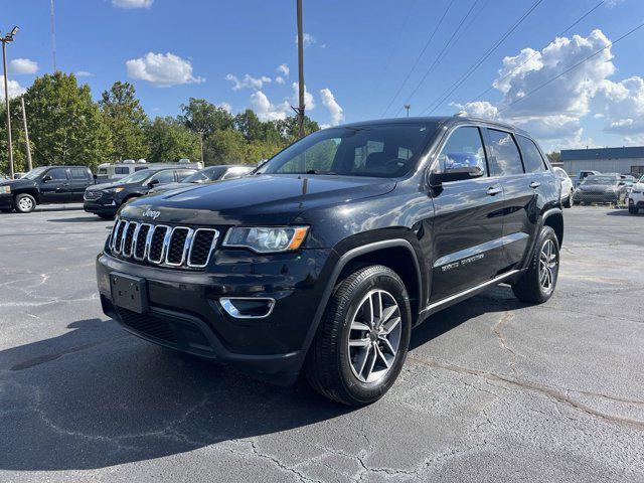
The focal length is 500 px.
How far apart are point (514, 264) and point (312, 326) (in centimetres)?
271

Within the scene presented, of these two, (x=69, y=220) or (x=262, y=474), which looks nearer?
(x=262, y=474)

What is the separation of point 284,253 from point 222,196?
62 centimetres

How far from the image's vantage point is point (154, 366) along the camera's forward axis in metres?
3.56

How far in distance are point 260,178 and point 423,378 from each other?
1.82 metres

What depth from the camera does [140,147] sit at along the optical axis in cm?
5400

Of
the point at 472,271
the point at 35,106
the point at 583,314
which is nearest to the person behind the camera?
the point at 472,271

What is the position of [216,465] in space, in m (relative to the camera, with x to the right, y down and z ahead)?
(-0.51, 1.09, 2.41)

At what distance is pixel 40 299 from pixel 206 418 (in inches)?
141

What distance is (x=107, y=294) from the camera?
10.4 ft

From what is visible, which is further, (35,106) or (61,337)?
(35,106)

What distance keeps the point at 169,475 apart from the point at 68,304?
11.5ft

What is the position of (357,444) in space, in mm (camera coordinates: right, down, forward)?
(186, 1055, 2582)

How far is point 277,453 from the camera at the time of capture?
251cm

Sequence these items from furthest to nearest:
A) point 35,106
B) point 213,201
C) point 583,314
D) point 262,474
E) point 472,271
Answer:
1. point 35,106
2. point 583,314
3. point 472,271
4. point 213,201
5. point 262,474

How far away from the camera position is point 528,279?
4965mm

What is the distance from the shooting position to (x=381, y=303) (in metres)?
3.02

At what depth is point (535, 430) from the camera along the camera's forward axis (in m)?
2.72

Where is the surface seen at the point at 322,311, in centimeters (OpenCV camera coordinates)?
(0, 37, 262)

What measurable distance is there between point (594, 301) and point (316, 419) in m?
3.91

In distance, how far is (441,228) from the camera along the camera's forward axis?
135 inches

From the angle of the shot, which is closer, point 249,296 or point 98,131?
point 249,296

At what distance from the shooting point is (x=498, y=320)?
4.66 metres
